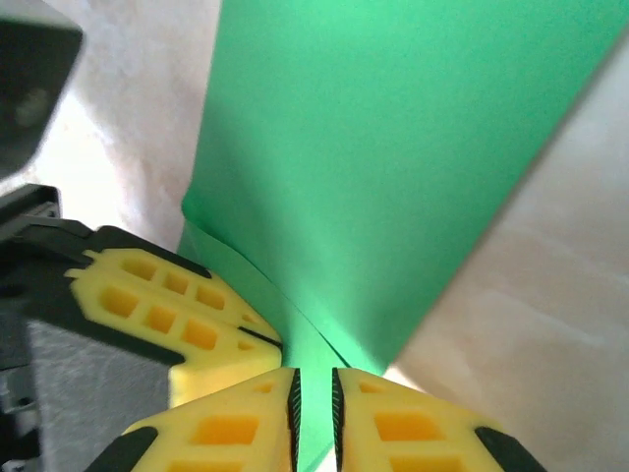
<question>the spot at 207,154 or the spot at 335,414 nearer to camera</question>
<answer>the spot at 335,414</answer>
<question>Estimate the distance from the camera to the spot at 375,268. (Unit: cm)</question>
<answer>9.6 centimetres</answer>
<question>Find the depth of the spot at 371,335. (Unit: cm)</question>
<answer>10.2 centimetres</answer>
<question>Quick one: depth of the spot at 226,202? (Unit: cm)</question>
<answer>13.1 centimetres</answer>
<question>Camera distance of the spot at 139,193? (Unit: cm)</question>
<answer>17.5 centimetres</answer>
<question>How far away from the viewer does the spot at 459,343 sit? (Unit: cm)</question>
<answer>8.5 centimetres</answer>
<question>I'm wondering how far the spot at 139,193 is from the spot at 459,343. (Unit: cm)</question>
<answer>15.0 centimetres</answer>
